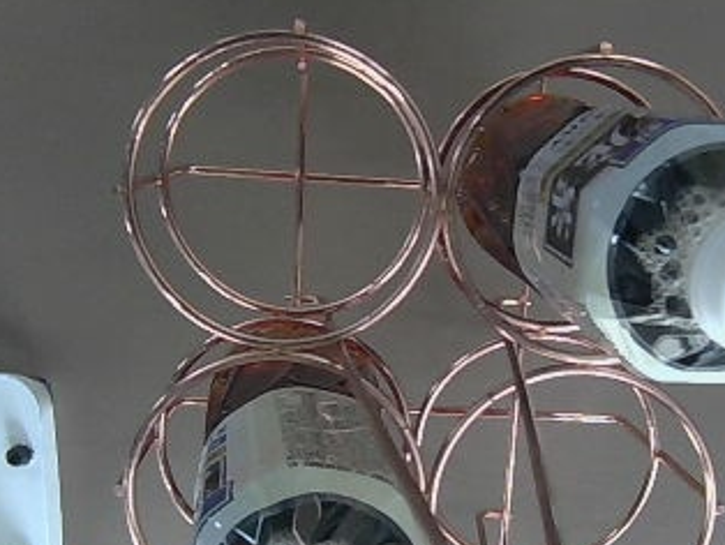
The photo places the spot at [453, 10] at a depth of 18.6 inches.
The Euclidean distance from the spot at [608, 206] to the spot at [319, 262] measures 9.8 inches.
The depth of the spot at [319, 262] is 19.7 inches.
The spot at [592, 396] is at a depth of 18.7 inches.
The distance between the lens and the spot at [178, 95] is 19.9 inches.
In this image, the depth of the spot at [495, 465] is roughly 19.3 inches.
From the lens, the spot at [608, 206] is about 10.4 inches away.
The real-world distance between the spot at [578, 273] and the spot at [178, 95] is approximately 11.0 inches.
